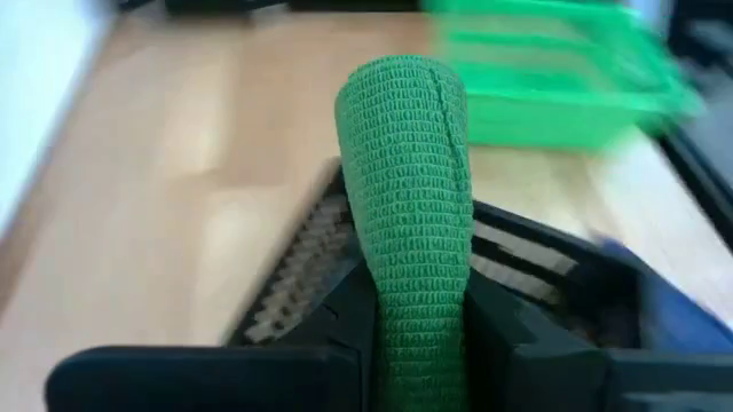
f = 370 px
lens-to-spot at pixel (101, 253) distance - 201 millimeters
the spot at pixel (178, 304) depth (from camera) - 191 millimeters
viewer distance to the spot at pixel (365, 25) - 336 millimeters
